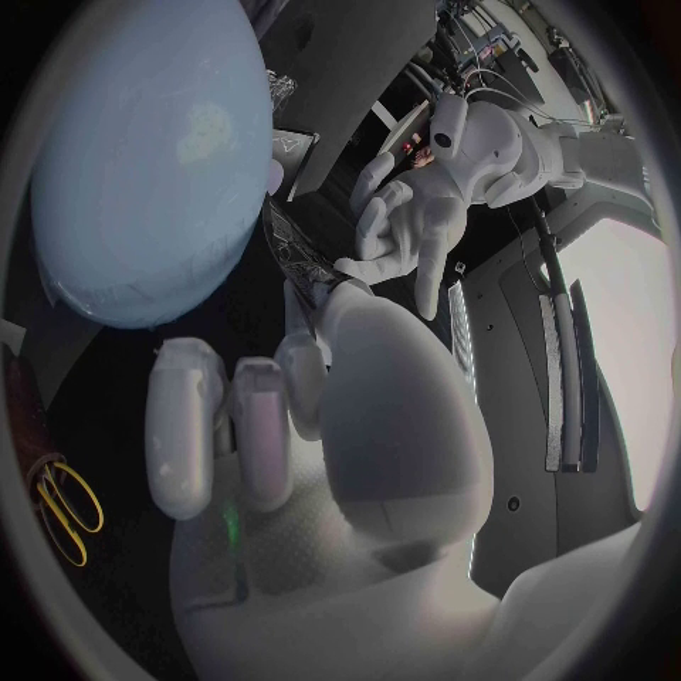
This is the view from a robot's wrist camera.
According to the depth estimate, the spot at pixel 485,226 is 2.11 m from the camera.
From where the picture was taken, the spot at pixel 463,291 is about 2.40 m away.
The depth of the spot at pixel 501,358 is 1.36 m.
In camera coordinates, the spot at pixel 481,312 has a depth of 1.89 m.
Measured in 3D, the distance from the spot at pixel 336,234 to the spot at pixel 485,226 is 2.49 m.
